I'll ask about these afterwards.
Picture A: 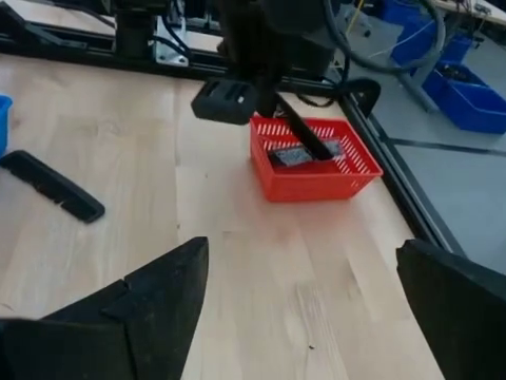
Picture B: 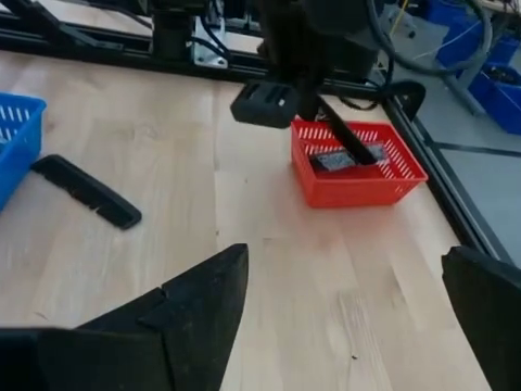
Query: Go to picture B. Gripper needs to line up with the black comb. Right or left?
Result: Left.
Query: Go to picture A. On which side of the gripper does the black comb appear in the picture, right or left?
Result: Left.
